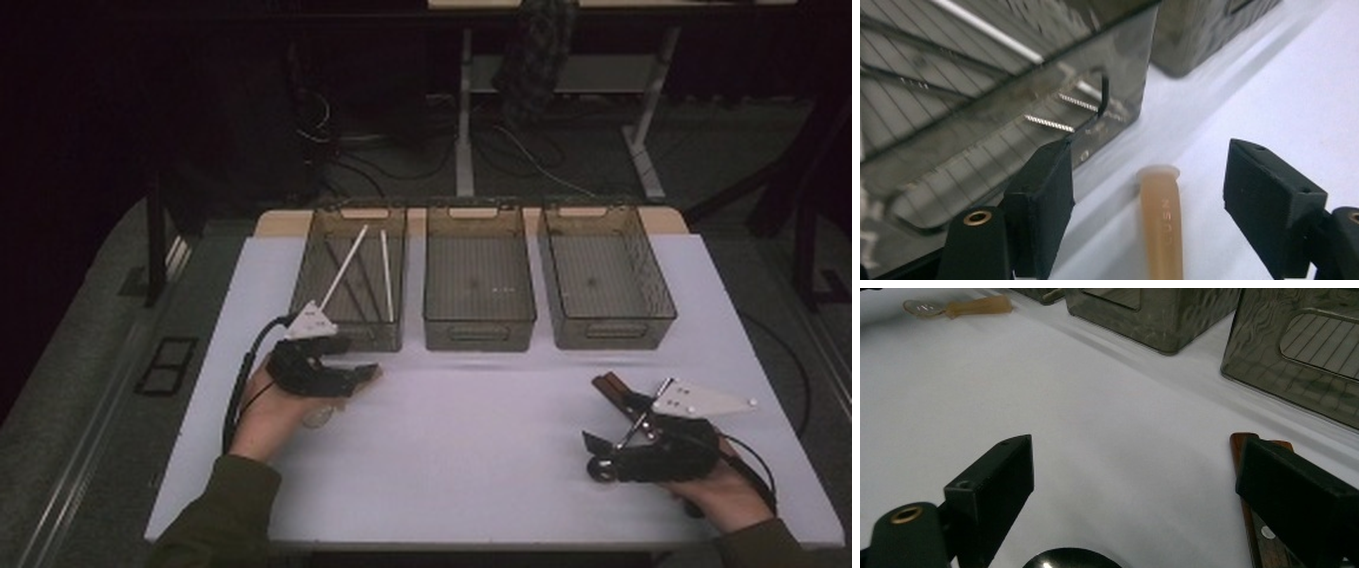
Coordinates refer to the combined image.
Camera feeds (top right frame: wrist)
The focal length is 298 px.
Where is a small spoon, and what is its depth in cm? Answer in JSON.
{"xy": [1162, 230], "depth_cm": 12.5}
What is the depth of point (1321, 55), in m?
0.219
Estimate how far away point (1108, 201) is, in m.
0.148
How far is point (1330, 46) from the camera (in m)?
0.225
